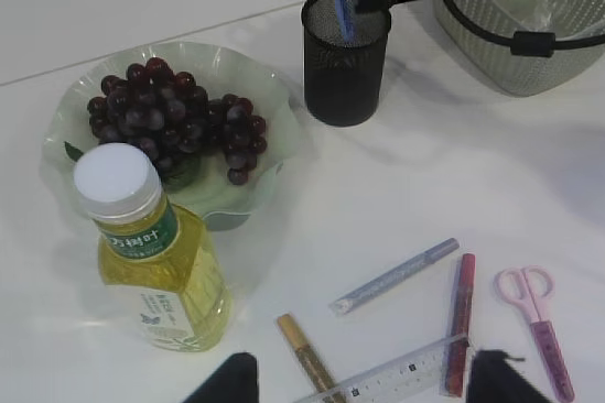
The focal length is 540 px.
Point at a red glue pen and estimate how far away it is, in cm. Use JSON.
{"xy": [458, 324], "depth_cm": 46.0}
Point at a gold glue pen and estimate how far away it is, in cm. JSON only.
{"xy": [326, 385], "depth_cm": 43.0}
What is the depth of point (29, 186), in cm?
50.9
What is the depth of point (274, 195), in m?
0.521
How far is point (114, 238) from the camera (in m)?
0.299
